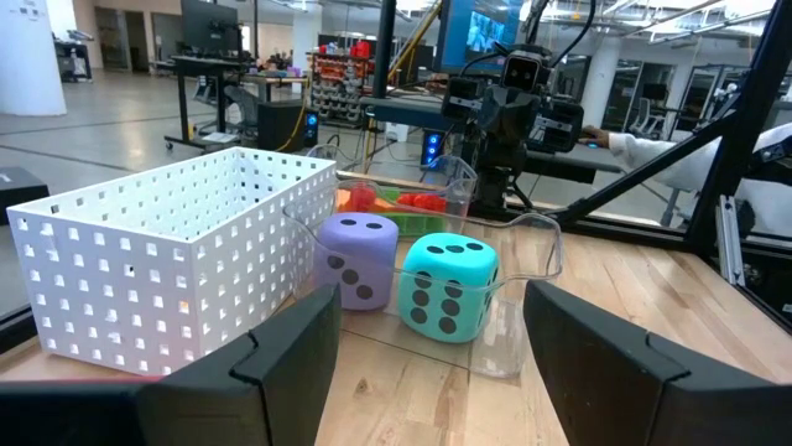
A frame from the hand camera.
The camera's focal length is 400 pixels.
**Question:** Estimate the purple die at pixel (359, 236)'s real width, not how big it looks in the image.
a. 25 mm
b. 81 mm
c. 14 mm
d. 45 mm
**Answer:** b.

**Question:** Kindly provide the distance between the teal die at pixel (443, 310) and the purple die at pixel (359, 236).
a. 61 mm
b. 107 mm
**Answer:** b.

